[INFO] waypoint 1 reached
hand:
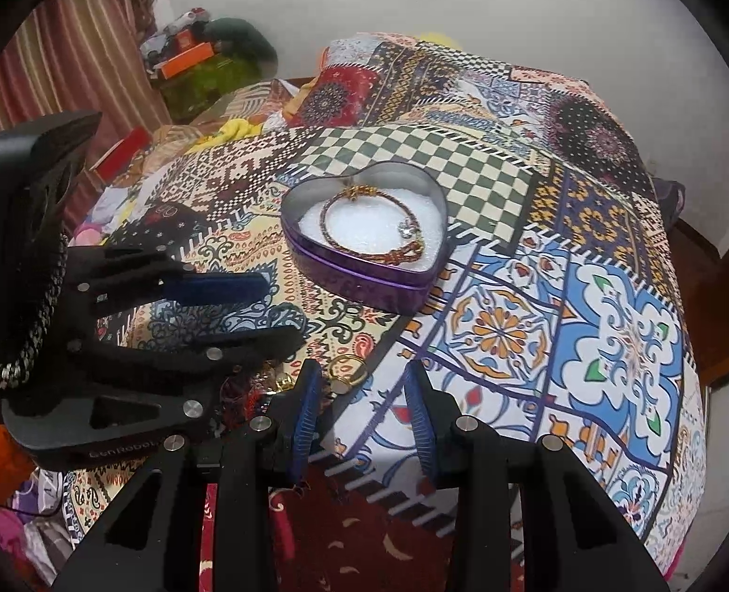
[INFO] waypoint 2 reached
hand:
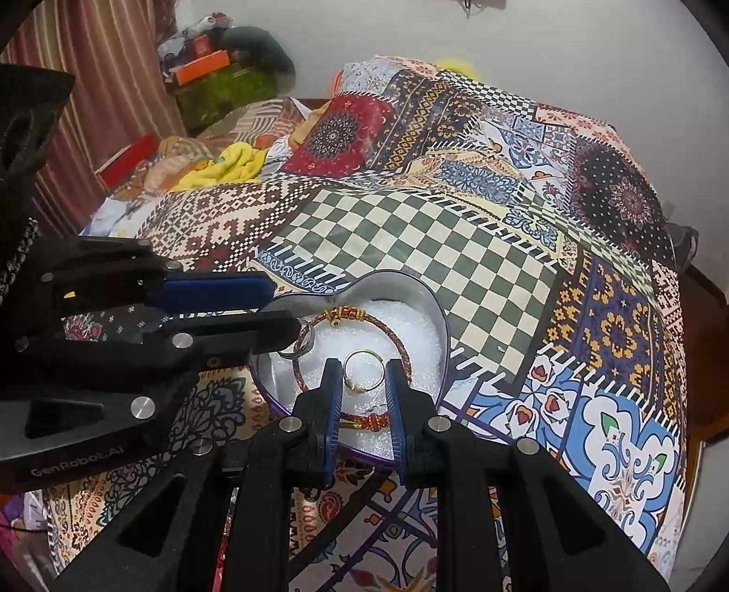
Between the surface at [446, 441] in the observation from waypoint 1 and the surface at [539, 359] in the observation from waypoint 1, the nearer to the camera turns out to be the surface at [446, 441] in the observation from waypoint 1.
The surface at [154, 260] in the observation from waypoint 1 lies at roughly 133 millimetres from the camera.
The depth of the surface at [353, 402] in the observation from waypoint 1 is 123 millimetres.
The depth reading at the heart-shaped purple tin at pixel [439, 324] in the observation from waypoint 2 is 143 millimetres.
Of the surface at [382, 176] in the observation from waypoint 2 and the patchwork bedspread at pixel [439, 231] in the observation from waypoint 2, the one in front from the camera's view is the patchwork bedspread at pixel [439, 231] in the observation from waypoint 2.
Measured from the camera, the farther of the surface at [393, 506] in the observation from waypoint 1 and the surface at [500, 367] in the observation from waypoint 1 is the surface at [500, 367] in the observation from waypoint 1.
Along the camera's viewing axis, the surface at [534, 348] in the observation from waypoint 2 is 163 millimetres out.
